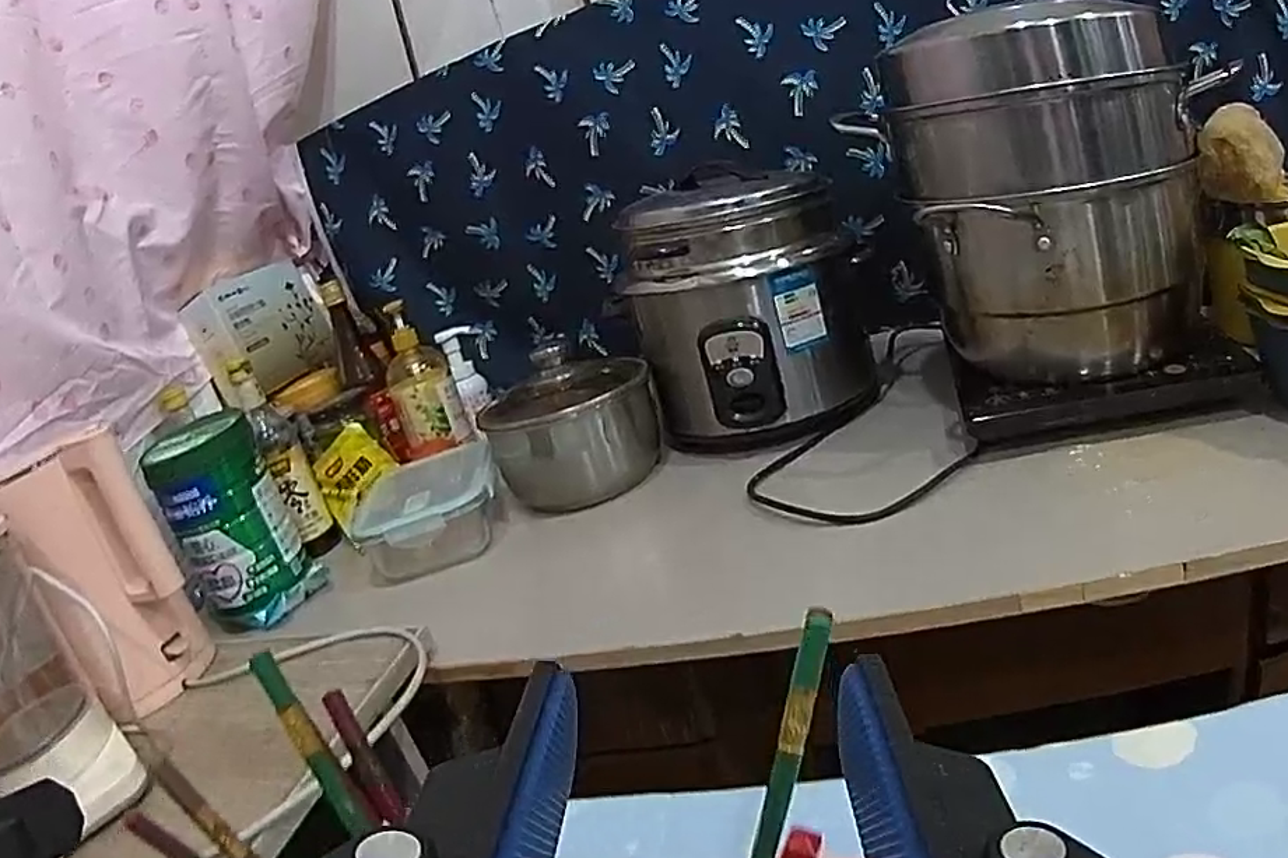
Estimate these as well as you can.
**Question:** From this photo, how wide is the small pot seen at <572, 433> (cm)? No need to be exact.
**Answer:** Around 18 cm, I'd say.

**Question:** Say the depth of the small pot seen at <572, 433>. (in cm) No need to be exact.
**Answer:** 84 cm, roughly.

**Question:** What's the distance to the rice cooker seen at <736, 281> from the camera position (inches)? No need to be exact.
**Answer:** About 32 in from the camera.

